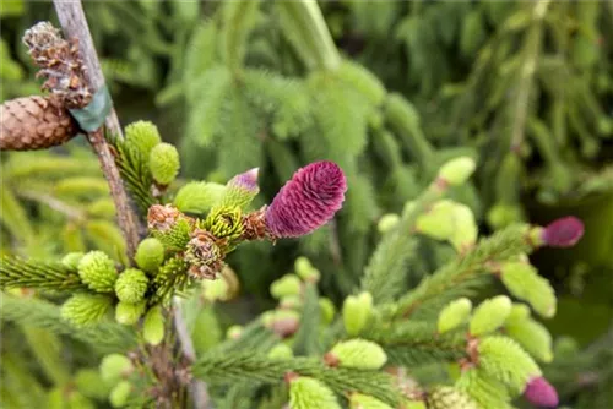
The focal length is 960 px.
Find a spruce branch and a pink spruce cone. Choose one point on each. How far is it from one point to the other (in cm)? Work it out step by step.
Spruce branch: at (464, 270), depth ≈ 54.0 cm
Pink spruce cone: at (307, 200), depth ≈ 34.4 cm
Offset across the image ≈ 9.7 cm
Depth offset = 54.0 - 34.4 = 19.6 cm
Straight-line distance = √(offset across the image² + depth offset²) = √(9.7² + 19.6²) = 21.9 cm
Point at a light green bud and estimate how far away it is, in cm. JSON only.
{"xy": [357, 354], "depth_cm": 46.9}
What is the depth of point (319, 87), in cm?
74.9
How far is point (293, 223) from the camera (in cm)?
35.0
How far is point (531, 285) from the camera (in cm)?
52.8
